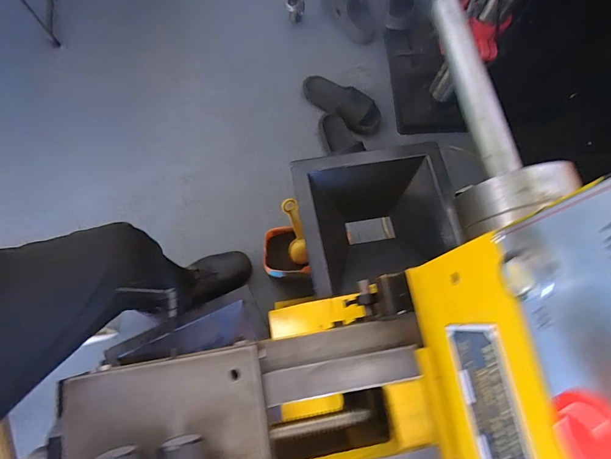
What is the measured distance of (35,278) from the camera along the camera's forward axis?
411 millimetres

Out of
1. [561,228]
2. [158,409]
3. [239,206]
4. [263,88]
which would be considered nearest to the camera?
[561,228]

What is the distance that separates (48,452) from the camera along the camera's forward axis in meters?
0.28

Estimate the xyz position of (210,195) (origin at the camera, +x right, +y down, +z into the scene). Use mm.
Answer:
(-284, -102, 1025)

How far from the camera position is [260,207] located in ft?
3.36

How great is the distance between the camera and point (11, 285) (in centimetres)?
39.7

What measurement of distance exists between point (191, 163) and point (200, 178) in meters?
0.06

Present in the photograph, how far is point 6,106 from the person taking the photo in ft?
3.91

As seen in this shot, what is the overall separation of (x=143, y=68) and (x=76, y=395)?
1281mm

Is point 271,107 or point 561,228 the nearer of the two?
point 561,228

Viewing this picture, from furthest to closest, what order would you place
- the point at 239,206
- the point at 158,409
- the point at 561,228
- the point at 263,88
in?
1. the point at 263,88
2. the point at 239,206
3. the point at 158,409
4. the point at 561,228

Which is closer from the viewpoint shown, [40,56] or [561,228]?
[561,228]

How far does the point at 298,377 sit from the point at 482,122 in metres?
0.27

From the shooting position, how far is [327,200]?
69.7 cm

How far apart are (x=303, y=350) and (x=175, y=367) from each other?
0.365 ft

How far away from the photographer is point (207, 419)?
0.27 m

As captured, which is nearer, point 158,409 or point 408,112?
point 158,409

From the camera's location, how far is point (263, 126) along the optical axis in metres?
1.10

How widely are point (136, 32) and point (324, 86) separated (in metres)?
0.75

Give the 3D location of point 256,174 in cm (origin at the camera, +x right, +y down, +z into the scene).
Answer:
(-15.0, -16.7, 105.6)

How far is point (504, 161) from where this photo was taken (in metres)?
0.29

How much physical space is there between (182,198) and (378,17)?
2.803 ft

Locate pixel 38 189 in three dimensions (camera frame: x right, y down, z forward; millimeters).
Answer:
(-947, -141, 1221)
